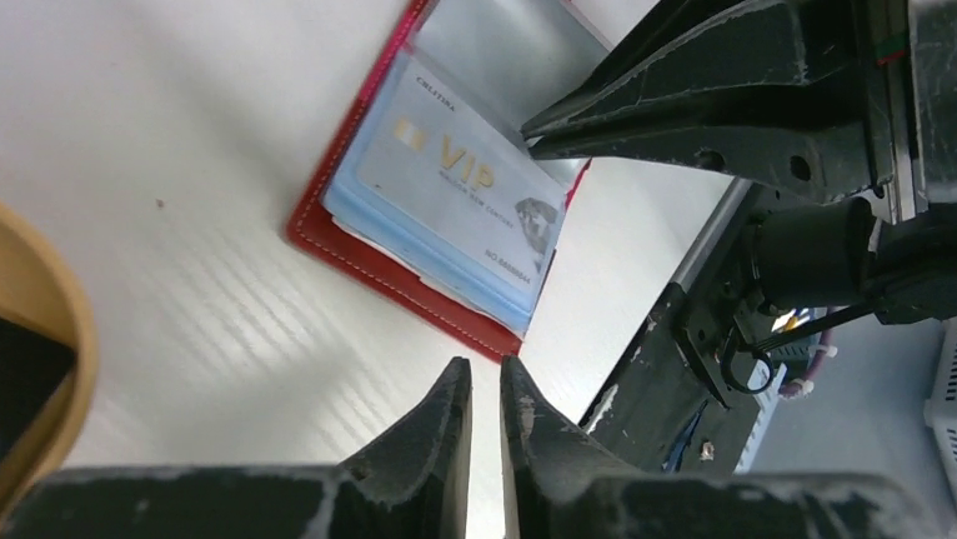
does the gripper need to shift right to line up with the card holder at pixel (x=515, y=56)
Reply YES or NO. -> YES
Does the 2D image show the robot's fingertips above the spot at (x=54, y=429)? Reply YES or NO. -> YES
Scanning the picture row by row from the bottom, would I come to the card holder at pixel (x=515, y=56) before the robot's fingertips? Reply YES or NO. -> NO
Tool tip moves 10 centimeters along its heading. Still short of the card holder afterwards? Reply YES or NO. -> YES
